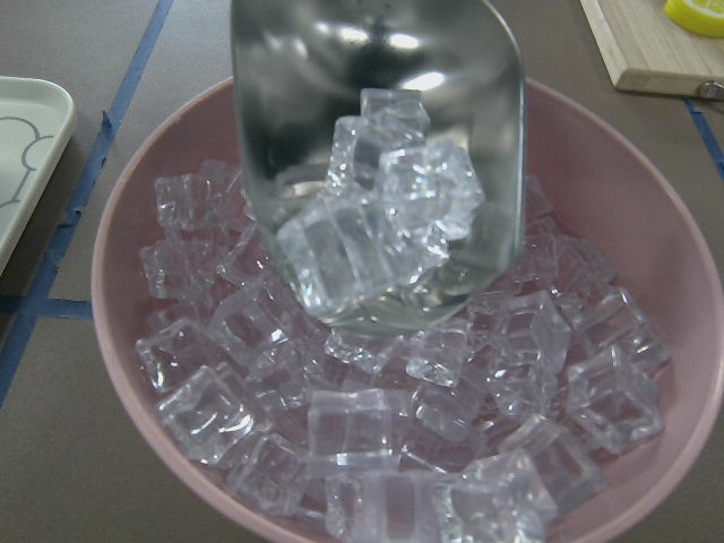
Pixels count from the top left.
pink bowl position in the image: [617, 203]
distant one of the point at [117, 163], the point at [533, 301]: point at [117, 163]
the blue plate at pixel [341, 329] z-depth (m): Not in the image.
